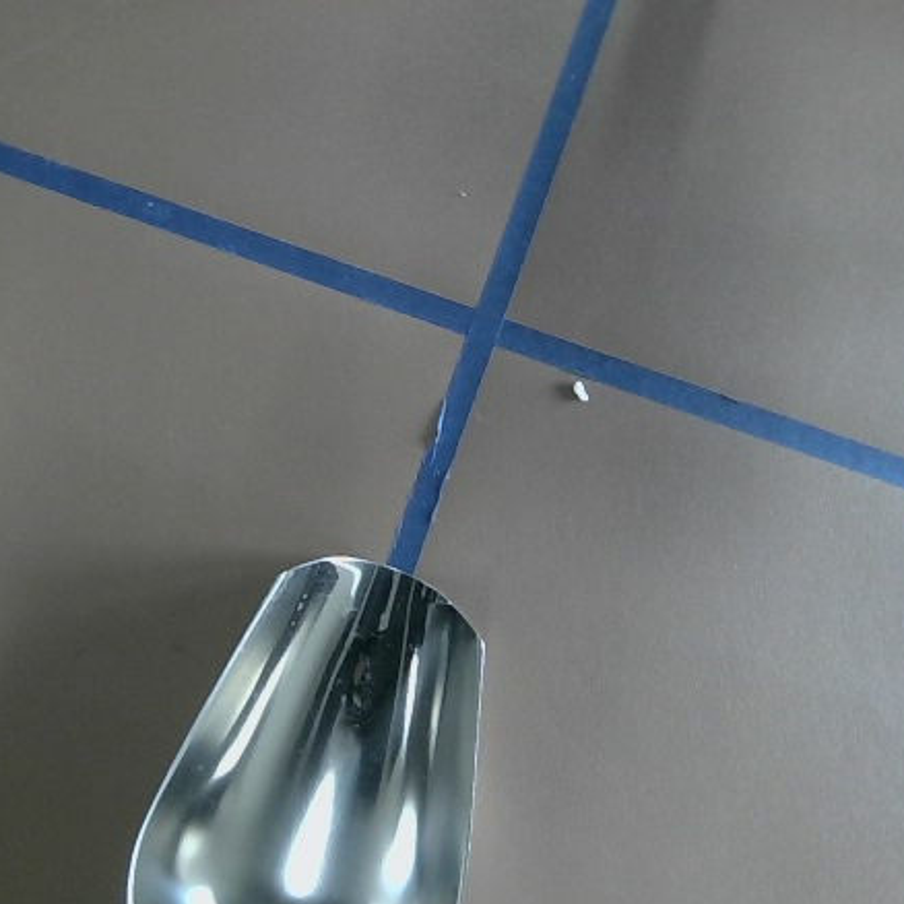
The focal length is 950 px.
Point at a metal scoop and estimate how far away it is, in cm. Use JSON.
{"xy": [298, 865], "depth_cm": 29.7}
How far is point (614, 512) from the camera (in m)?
0.33
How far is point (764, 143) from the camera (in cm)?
33.7
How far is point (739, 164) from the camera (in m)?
0.34
